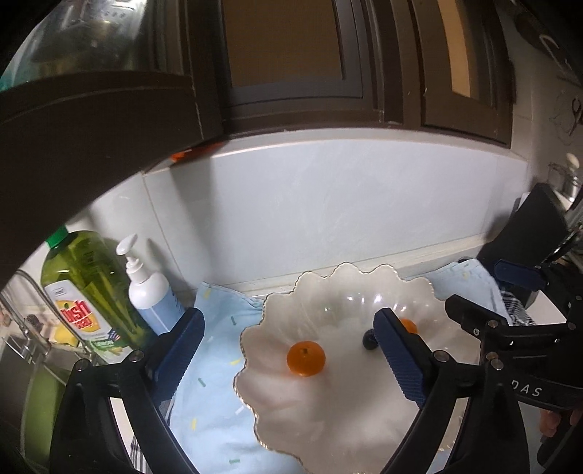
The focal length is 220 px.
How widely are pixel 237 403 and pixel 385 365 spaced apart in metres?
0.194

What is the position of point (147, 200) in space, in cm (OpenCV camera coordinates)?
(-17.5, -5.8, 23.3)

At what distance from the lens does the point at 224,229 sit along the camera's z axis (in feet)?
0.900

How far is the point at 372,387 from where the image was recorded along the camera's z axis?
0.223 m

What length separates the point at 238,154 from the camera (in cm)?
22.5

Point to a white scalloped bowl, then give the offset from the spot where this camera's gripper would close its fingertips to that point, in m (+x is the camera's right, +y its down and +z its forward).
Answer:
(328, 412), offset (0.046, 0.154, 0.073)

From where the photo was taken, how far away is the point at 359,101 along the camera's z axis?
32.8cm

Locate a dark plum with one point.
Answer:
[369,339]

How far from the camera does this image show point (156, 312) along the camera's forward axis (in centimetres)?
23.9

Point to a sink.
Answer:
[13,389]

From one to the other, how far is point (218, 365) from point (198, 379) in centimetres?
3.7

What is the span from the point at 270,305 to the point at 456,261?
0.376 meters

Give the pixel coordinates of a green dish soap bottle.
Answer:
(89, 292)

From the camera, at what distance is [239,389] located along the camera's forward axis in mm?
185

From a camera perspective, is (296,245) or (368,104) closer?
(296,245)

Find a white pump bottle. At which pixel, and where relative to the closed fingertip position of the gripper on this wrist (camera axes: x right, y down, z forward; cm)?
(153, 295), offset (-16.6, 2.4, 10.5)

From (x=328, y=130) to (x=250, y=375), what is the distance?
0.314 metres

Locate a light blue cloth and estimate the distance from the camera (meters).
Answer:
[211,394], 0.236 meters

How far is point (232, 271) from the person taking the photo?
314 mm

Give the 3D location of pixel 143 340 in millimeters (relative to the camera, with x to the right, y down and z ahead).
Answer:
(-204, 130, 247)

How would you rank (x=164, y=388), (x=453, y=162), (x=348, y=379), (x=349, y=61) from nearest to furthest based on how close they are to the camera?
(x=164, y=388) → (x=348, y=379) → (x=453, y=162) → (x=349, y=61)

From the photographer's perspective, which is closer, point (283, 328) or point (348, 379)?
point (348, 379)

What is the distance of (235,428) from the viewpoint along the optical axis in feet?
0.641
